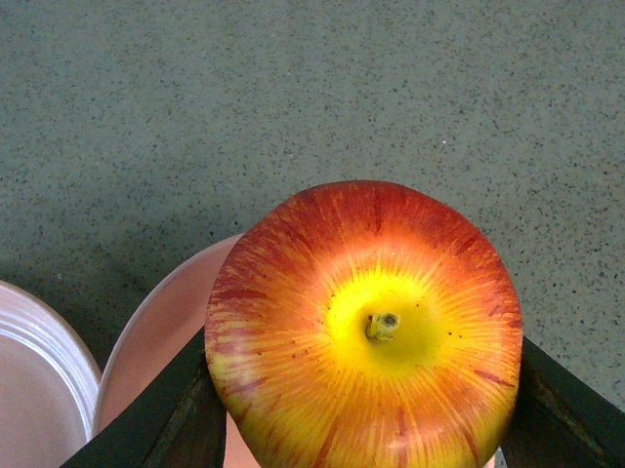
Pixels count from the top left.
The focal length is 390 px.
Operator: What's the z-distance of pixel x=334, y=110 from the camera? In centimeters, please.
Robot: 25.2 cm
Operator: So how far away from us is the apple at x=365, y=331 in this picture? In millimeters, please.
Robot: 75 mm
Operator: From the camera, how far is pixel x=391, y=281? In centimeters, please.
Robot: 7.5 cm
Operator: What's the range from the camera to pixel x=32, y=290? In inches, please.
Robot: 7.7 in
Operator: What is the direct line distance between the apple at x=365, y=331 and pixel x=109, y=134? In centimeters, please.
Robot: 22.6 cm
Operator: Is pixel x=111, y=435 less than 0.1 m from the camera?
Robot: yes
